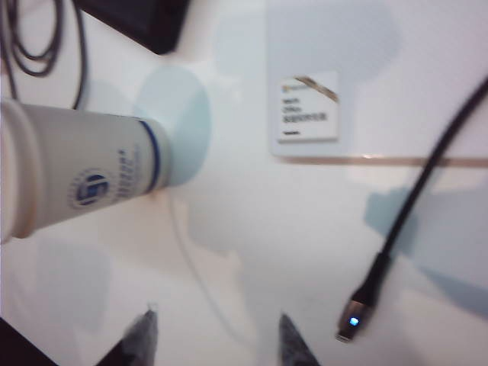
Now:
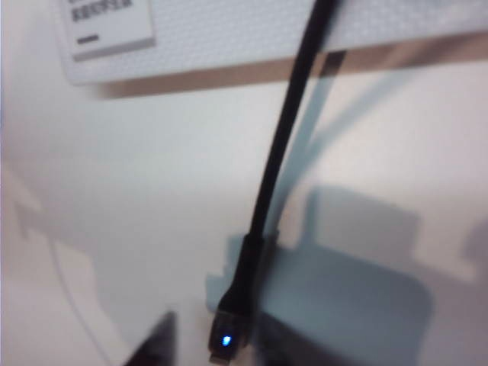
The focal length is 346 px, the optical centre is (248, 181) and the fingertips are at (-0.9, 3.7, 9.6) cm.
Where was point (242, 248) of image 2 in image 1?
[376, 259]
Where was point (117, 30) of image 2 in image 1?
[313, 131]
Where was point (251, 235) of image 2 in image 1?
[383, 253]
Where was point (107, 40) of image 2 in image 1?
[305, 135]
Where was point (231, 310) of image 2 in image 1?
[360, 300]
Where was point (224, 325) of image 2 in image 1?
[353, 310]
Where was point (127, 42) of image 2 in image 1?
[319, 138]
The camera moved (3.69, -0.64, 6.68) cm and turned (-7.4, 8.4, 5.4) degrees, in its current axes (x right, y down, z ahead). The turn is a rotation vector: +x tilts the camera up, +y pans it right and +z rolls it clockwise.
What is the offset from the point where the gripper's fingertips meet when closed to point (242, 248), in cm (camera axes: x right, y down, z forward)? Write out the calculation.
In image 1: (376, 259)
Lens distortion: small
Without the rotation = (376, 259) rotated by (7.4, -8.4, -5.4) degrees = (323, 202)
Disparity in x = 323 − 242 = 81 px
Pixels from centre = 323 − 248 = 75 px
Depth = (focal length × move right − pixels from centre × move ahead) / disparity = (346 × 3.69 − 75 × 6.68) / 81 = (1276.74 − 501) / 81 = 775.74 / 81 = 9.6 cm
Right of the camera = (x − centre x) × depth / focal length = (242 − 248) × 9.6 / 346 = -0.2 cm
Down from the camera = (y − centre y) × depth / focal length = (248 − 181) × 9.6 / 346 = 1.9 cm
From the fingertips = (right, down, depth) − fingertips = (-0.2, 1.9, 9.6) − (-0.9, 3.7, 9.6) = (0.7, -1.8, 0.0) cm
Is that point where the fingertips would close? maybe
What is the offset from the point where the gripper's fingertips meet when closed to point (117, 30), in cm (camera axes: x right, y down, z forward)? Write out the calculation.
In image 1: (313, 131)
Lens distortion: small
Without the rotation = (313, 131) rotated by (7.4, -8.4, -5.4) degrees = (255, 82)
Disparity in x = 255 − 117 = 138 px
Pixels from centre = 255 − 248 = 7 px
Depth = (focal length × move right − pixels from centre × move ahead) / disparity = (346 × 3.69 − 7 × 6.68) / 138 = (1276.74 − 46.76) / 138 = 1229.98 / 138 = 8.9 cm
Right of the camera = (x − centre x) × depth / focal length = (117 − 248) × 8.9 / 346 = -3.4 cm
Down from the camera = (y − centre y) × depth / focal length = (30 − 181) × 8.9 / 346 = -3.9 cm
From the fingertips = (right, down, depth) − fingertips = (-3.4, -3.9, 8.9) − (-0.9, 3.7, 9.6) = (-2.5, -7.6, -0.7) cm
Is that point where the fingertips would close? no
